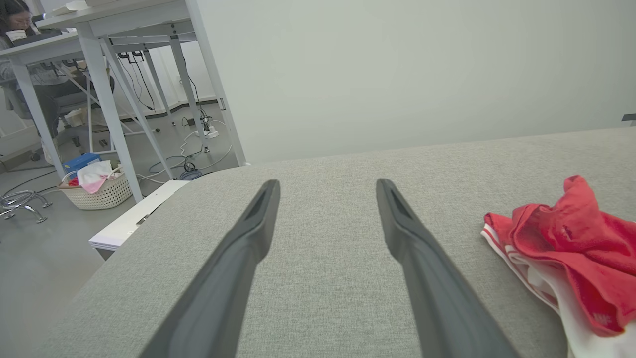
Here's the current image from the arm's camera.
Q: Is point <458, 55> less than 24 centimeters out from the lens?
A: no
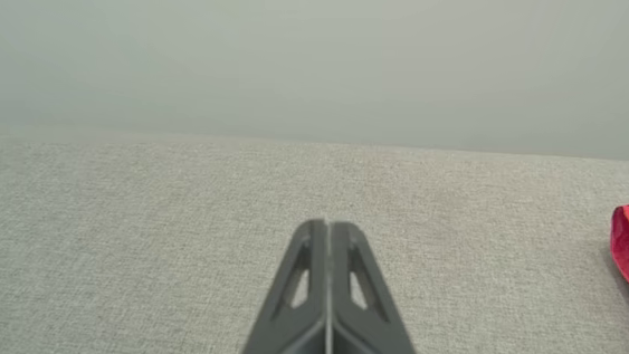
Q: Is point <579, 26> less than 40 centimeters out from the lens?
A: no
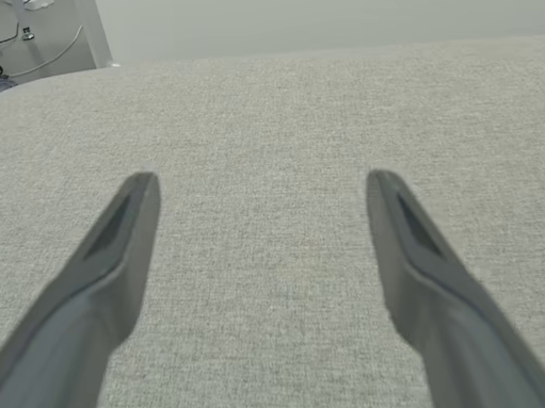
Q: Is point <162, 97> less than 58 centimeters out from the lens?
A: yes
